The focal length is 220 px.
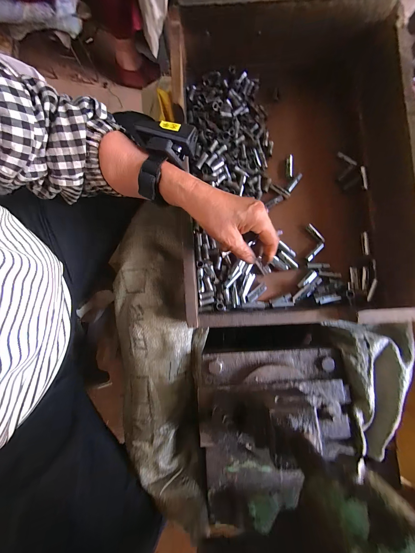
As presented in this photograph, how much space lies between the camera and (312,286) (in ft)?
1.22

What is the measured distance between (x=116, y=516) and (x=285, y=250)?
18.18 inches

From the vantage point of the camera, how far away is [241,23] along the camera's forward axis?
32.9cm

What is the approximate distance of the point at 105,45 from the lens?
0.98 meters

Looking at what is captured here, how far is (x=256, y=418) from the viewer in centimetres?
28.7

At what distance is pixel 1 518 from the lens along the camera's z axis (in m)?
0.30

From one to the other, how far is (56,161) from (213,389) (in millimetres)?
355

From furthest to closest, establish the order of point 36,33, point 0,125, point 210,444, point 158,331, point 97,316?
point 36,33 > point 97,316 > point 158,331 > point 210,444 > point 0,125

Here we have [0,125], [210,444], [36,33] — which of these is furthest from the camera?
[36,33]

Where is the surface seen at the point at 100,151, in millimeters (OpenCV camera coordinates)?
(-127, -149, 268)

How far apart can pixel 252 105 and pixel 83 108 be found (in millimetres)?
284

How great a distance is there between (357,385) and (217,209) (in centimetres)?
30.6

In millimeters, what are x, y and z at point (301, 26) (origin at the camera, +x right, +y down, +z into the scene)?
(139, -369, 332)

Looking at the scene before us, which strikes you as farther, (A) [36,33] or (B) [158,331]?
(A) [36,33]

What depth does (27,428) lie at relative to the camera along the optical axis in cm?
34.8

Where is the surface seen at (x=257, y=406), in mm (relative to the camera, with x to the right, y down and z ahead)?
(65, 171, 294)

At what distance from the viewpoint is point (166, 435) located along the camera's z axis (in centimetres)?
34.6

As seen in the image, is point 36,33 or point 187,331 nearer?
point 187,331

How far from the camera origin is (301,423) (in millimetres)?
241

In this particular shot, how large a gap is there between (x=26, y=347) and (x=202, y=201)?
0.848ft

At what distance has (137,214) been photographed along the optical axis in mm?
393

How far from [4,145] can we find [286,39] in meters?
0.42

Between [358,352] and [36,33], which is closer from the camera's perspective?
[358,352]
